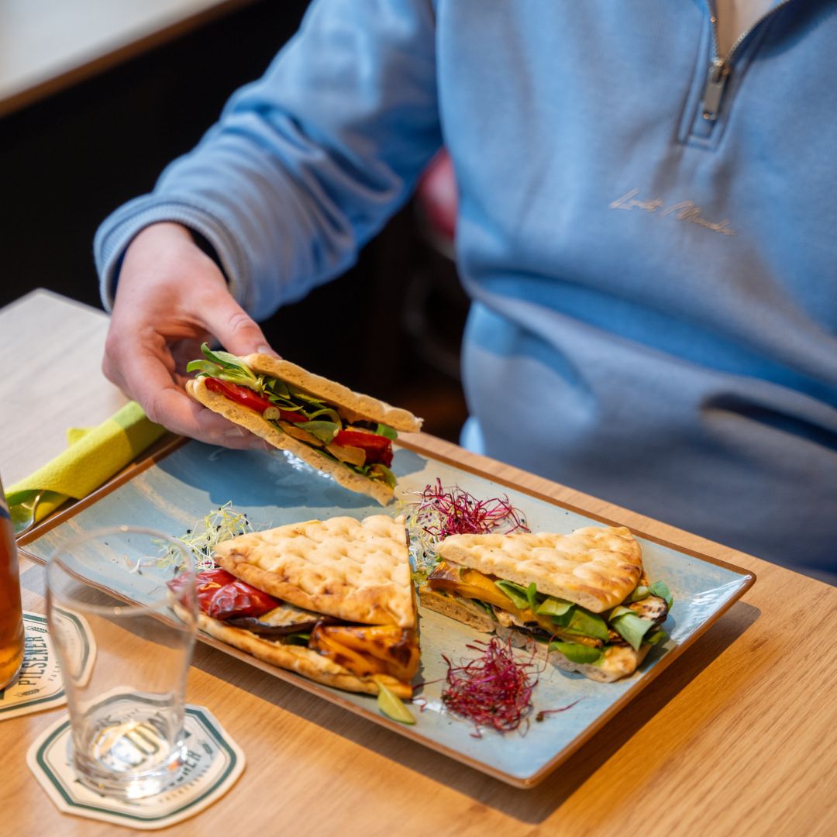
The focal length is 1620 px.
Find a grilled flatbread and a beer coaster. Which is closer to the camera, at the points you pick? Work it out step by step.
Grilled flatbread: pixel (288, 442), depth ~ 90.6 cm
Beer coaster: pixel (149, 810), depth ~ 71.6 cm
Depths: 71.6 < 90.6
Closer to the camera: beer coaster
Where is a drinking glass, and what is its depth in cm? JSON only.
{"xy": [125, 654], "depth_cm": 71.2}
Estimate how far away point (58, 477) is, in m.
0.903
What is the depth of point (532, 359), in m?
1.093
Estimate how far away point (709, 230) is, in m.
0.996
